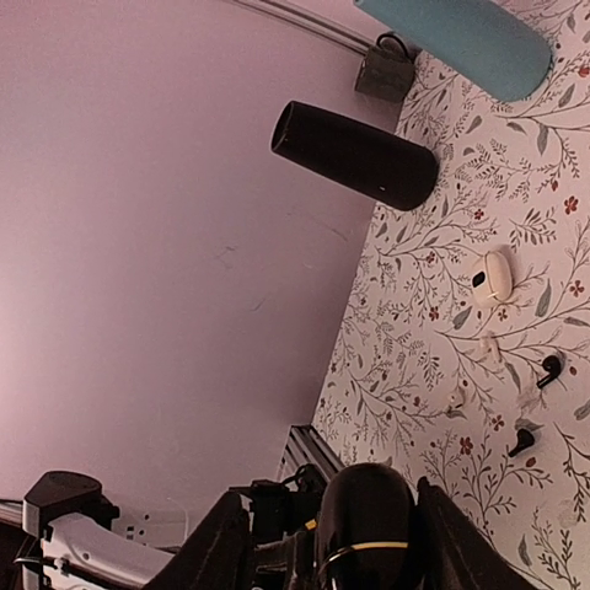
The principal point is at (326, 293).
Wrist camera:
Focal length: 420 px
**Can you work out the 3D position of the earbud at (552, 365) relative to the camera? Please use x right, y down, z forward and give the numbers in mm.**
(184, 59, 305)

